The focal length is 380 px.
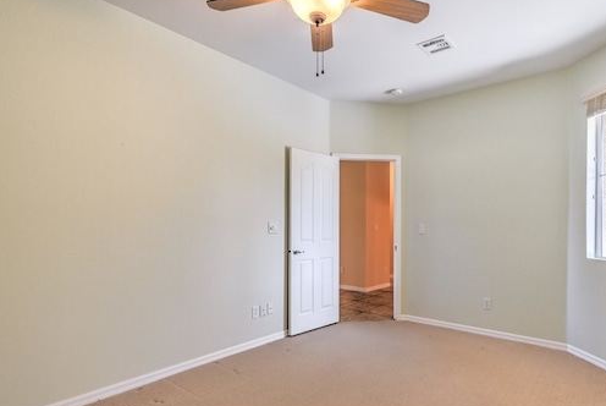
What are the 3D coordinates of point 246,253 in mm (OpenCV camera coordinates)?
(-522, 480, 3596)

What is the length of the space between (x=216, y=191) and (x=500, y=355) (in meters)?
2.93

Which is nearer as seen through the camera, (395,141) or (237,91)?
(237,91)

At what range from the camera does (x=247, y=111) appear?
3.69 metres

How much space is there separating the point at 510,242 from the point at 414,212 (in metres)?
1.12

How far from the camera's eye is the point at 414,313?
4.45 meters

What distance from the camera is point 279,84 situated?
400 centimetres

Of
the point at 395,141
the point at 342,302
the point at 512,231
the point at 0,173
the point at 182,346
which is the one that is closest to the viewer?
the point at 0,173

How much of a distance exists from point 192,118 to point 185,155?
1.07 ft

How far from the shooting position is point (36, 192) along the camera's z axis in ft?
7.92

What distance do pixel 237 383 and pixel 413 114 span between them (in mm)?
3527

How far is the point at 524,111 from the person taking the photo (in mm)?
3754

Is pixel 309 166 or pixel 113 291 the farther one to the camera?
pixel 309 166

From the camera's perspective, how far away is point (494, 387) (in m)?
2.61

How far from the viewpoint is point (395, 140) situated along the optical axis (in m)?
4.64

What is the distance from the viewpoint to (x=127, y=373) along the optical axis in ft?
8.98

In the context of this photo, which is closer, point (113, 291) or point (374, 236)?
point (113, 291)

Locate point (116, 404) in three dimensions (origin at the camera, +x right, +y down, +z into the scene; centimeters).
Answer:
(-121, 132, 252)

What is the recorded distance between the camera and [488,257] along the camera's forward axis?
3915 millimetres

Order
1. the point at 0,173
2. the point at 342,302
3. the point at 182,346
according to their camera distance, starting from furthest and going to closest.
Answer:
the point at 342,302 → the point at 182,346 → the point at 0,173

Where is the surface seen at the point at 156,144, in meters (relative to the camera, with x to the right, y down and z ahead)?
(-1.09, -0.43, 3.01)

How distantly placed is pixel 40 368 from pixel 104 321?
416 millimetres

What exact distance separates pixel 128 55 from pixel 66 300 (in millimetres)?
1721
